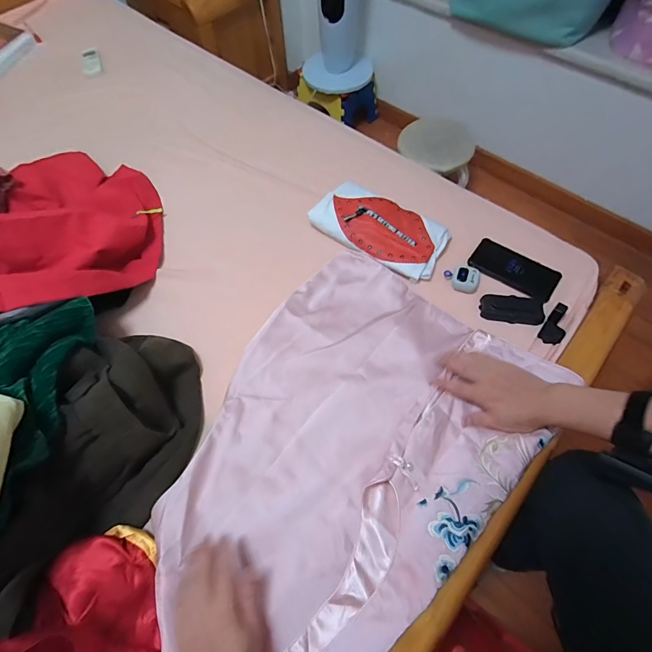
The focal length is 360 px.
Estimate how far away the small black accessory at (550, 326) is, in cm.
64.6
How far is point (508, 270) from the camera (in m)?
0.709
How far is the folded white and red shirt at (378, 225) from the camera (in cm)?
75.3
